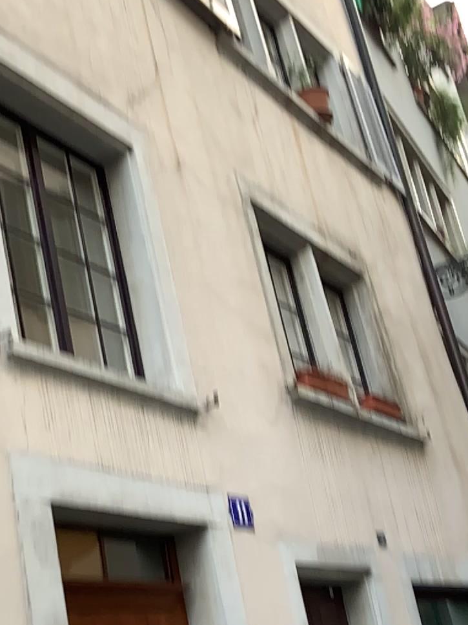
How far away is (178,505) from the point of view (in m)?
4.51

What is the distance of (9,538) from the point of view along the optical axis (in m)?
3.47

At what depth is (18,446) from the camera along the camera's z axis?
3728 mm

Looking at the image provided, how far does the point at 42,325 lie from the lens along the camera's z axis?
444cm
